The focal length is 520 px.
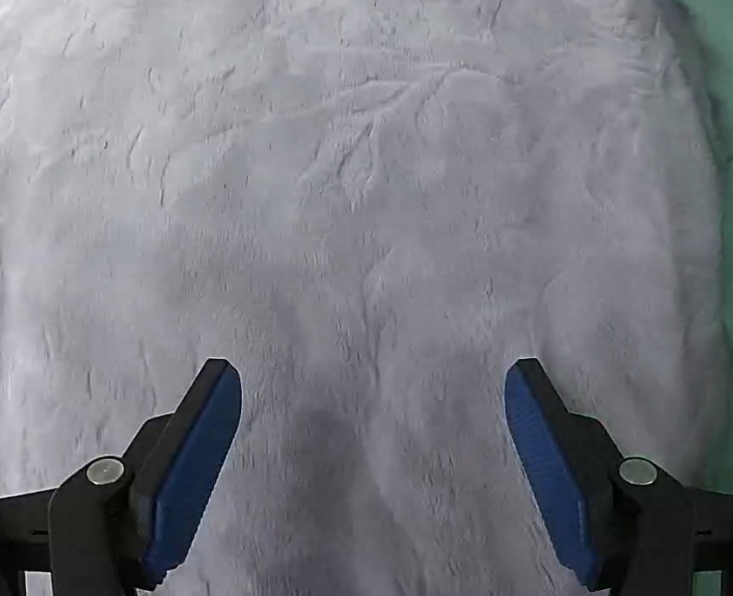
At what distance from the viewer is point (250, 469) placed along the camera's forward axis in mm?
128

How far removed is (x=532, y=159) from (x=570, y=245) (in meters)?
0.03

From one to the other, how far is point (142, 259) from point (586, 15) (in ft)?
0.54

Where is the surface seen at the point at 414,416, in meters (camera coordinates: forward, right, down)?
(0.127, 0.012, 0.029)

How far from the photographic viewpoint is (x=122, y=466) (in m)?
0.08

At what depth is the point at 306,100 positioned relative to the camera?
0.15 m

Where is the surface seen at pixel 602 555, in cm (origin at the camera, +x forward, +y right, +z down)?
(6.4, 3.4, 3.9)

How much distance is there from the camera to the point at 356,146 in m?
0.15

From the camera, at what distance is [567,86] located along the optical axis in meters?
0.14

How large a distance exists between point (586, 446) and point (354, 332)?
0.222 feet

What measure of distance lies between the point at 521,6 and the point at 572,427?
5.42 inches

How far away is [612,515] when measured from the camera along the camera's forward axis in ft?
0.23

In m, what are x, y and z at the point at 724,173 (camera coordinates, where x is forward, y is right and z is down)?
(0.129, 0.109, -0.034)

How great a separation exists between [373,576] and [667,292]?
0.10m

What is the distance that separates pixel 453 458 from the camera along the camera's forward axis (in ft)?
0.40

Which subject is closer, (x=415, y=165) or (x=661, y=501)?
(x=661, y=501)

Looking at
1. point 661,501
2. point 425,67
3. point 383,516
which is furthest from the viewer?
point 425,67

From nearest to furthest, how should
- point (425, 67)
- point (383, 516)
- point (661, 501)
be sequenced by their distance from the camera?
point (661, 501), point (383, 516), point (425, 67)

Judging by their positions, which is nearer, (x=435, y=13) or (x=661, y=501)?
(x=661, y=501)

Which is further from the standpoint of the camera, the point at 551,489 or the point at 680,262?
the point at 680,262

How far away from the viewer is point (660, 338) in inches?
4.79

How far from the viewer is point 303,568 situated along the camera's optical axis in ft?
0.39
